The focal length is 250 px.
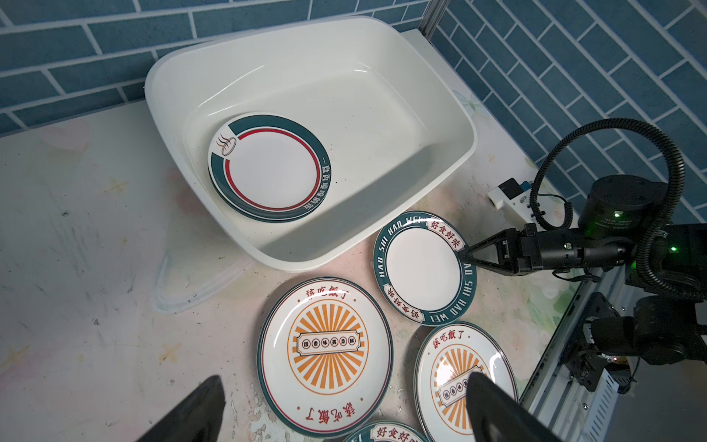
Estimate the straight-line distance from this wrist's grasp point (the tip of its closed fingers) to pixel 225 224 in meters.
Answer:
0.219

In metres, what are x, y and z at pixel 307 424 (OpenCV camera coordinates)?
(-0.046, 0.209, 0.293)

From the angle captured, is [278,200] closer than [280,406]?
No

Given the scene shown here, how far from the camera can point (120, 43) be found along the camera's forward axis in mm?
328

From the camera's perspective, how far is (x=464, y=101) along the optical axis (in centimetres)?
62.7

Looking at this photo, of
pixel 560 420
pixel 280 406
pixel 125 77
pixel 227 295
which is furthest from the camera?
pixel 560 420

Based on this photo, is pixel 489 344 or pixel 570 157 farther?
pixel 570 157

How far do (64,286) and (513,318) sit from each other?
64.9cm

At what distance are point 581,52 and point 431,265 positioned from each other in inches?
21.95

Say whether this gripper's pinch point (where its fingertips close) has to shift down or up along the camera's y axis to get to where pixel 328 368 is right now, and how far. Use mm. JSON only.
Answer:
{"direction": "down", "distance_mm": 113}

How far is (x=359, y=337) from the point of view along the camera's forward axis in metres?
0.349

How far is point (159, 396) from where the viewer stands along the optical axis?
0.270 metres

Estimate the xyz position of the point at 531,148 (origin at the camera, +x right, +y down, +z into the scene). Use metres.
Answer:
(0.506, -0.221, 0.676)

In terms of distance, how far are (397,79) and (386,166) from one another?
0.606 feet

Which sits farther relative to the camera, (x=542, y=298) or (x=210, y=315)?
(x=542, y=298)

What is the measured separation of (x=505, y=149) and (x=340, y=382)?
62.0cm

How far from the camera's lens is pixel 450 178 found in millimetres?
517

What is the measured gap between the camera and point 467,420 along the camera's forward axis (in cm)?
36.0

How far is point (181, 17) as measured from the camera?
346mm

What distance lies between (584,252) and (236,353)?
1.560 feet

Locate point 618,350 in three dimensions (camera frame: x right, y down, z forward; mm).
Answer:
(469, 185, 424)

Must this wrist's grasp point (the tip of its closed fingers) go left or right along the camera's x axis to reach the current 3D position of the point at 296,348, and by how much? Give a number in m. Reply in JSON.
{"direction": "left", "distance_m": 0.064}

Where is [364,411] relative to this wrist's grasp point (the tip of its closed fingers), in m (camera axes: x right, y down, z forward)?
(0.023, 0.161, 0.221)

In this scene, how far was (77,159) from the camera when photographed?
0.324 metres

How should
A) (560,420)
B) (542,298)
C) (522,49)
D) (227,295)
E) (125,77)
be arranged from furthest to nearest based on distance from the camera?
(522,49) → (542,298) → (560,420) → (125,77) → (227,295)

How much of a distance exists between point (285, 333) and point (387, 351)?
0.143 m

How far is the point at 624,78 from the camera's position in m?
0.503
